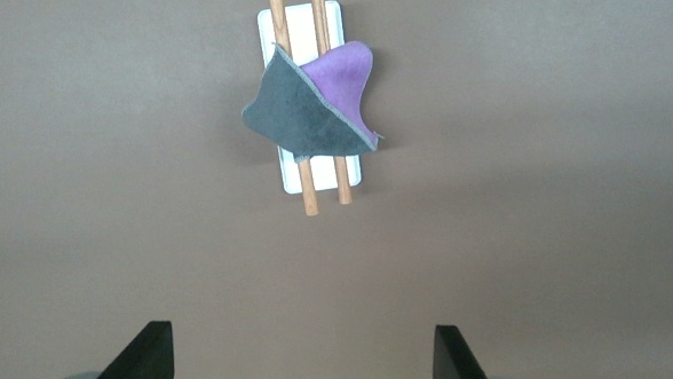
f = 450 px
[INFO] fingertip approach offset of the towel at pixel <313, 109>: 12.2 inches
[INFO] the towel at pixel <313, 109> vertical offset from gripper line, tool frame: Up 4.4 inches
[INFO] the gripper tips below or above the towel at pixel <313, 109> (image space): Below
